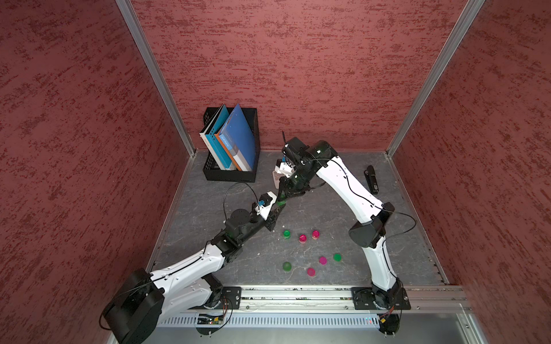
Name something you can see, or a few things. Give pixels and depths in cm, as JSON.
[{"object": "green lid", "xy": [287, 266], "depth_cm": 82.6}, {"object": "orange spine book", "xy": [238, 168], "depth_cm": 102.0}, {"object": "black stapler", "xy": [370, 173], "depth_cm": 110.1}, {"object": "teal book", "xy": [211, 138], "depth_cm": 88.8}, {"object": "blue book", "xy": [236, 133], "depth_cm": 92.4}, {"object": "black mesh file holder", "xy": [212, 171], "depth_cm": 109.7}]
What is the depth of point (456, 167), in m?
0.804
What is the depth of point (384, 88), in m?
0.963
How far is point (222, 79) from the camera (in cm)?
93.2
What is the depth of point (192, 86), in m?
0.959
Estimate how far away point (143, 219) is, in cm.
84.1
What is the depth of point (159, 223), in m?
0.961
